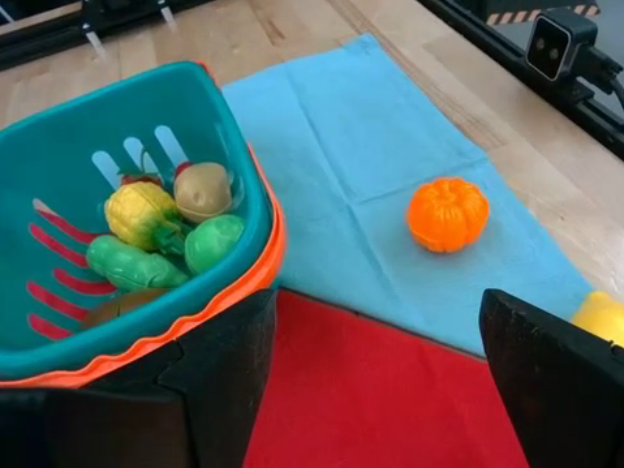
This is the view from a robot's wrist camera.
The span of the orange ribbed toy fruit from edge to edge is 48mm.
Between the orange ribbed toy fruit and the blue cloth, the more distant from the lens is the blue cloth.
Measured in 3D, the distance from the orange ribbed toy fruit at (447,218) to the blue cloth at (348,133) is 158mm.
